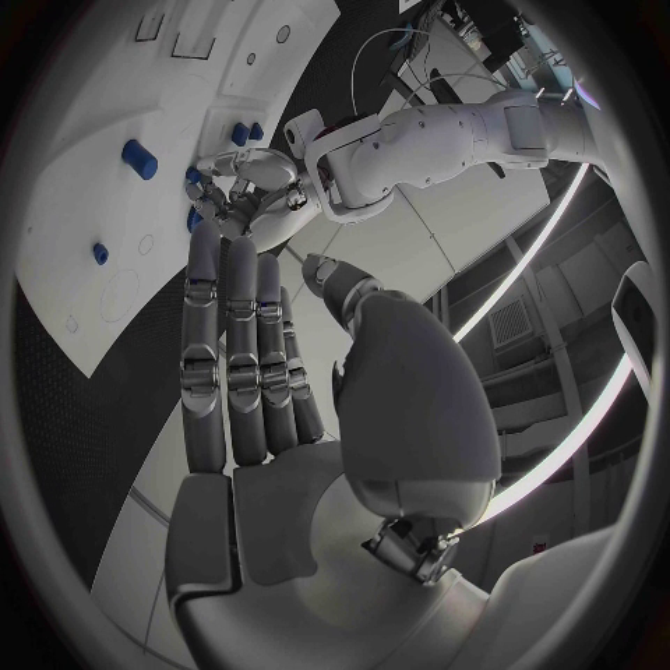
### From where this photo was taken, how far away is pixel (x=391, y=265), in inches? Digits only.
47.5

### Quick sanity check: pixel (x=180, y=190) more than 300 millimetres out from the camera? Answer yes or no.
no

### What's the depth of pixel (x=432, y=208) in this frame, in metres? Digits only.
1.009

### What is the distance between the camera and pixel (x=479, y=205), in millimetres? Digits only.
906

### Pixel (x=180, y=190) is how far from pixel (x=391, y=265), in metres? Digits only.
1.229

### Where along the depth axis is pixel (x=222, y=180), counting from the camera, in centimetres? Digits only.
22.3

